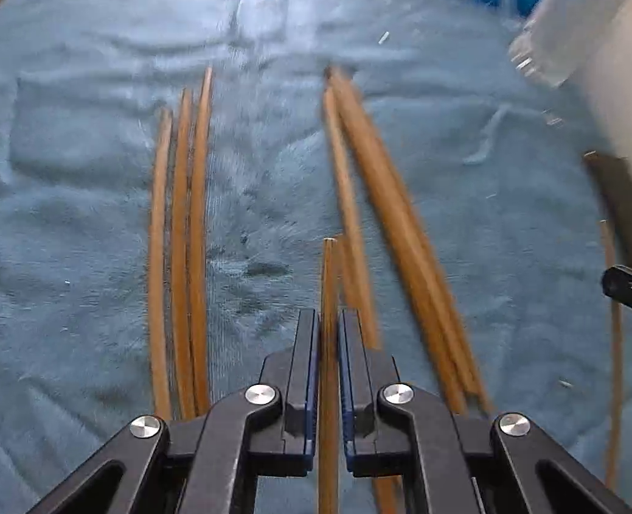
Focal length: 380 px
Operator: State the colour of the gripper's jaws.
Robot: Black or dark grey
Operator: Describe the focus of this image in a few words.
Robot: Slightly soft
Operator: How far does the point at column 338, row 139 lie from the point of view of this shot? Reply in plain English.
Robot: The depth of the point at column 338, row 139 is 231 mm.
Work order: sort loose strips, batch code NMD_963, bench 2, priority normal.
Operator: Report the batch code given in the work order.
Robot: NMD_963
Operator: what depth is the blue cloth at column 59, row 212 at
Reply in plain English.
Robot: The blue cloth at column 59, row 212 appears at a camera distance of 173 mm.
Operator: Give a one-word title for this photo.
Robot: Sticks
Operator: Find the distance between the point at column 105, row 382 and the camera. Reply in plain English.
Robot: The distance between the lens and the point at column 105, row 382 is 149 mm.
